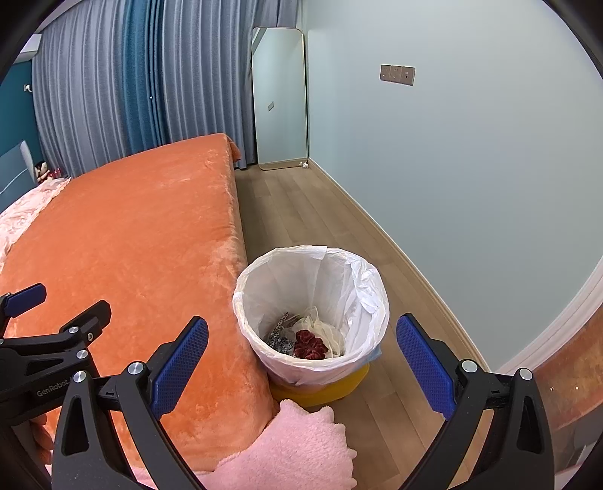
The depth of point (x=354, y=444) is 0.54 m.
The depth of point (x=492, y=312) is 0.63 m.
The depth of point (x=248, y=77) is 1.56 m.
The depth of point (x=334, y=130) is 1.53 m.
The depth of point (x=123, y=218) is 0.61 m.
